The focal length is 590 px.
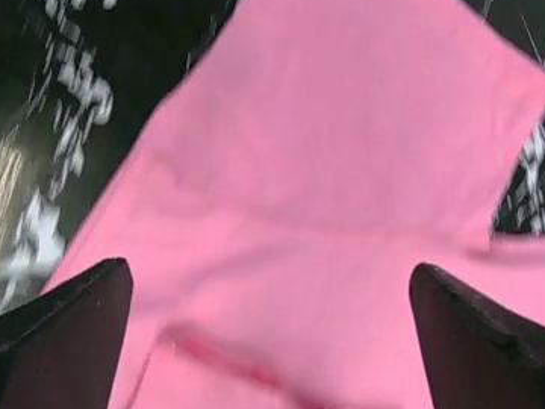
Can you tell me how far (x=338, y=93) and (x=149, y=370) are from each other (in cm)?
18.0

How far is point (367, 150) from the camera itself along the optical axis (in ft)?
1.08

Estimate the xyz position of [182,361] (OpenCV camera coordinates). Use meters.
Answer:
(-0.048, 0.084, 0.317)

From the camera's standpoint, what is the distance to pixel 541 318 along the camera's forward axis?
0.37 m

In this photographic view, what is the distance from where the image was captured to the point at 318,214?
327mm

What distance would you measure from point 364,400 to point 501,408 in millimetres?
270

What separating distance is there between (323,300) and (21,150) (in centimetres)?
17.7

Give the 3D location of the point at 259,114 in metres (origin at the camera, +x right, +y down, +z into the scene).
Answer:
(-0.007, -0.048, 0.312)

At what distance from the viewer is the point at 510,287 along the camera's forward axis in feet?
1.19

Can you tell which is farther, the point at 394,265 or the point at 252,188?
the point at 394,265

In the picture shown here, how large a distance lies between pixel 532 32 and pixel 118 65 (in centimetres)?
23.6

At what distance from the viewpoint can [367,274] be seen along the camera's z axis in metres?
0.34

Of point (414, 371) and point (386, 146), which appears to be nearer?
point (386, 146)

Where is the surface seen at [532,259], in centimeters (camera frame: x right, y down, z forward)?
(16.1, 3.4, 36.3)

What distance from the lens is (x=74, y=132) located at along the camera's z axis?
294mm

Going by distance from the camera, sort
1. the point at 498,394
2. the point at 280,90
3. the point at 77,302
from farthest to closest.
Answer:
the point at 280,90
the point at 77,302
the point at 498,394

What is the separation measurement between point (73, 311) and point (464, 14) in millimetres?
293

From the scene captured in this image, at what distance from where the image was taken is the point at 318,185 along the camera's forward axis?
1.067 feet

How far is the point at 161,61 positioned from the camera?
29.8 centimetres

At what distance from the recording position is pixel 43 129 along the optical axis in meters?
0.29

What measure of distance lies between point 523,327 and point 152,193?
23.1 cm

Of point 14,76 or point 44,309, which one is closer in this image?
point 44,309

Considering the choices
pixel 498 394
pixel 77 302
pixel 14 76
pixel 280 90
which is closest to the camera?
pixel 498 394
